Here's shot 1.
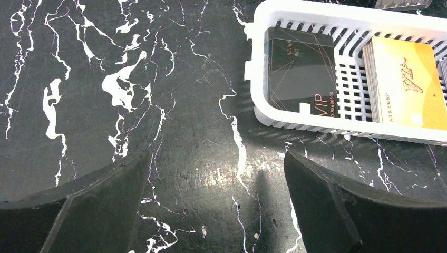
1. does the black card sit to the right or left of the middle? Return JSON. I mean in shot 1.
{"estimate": "right"}
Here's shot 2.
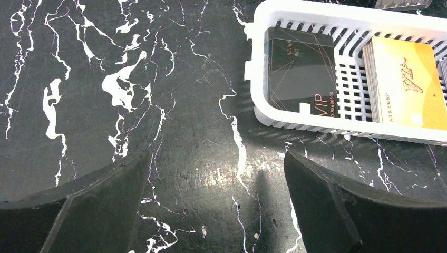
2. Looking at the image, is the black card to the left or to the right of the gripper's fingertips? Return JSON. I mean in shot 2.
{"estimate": "right"}
